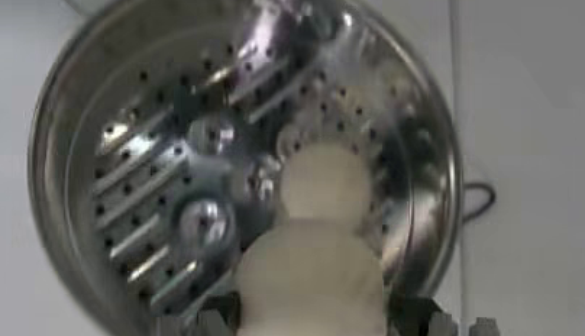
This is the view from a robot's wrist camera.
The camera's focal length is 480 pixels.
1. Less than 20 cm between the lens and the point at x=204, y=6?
Nope.
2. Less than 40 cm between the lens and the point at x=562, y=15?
Nope.
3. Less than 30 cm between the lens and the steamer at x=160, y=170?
Nope.
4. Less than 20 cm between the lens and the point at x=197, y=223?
Nope.
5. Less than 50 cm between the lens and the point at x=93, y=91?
Yep.
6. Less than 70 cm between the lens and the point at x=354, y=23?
Yep.
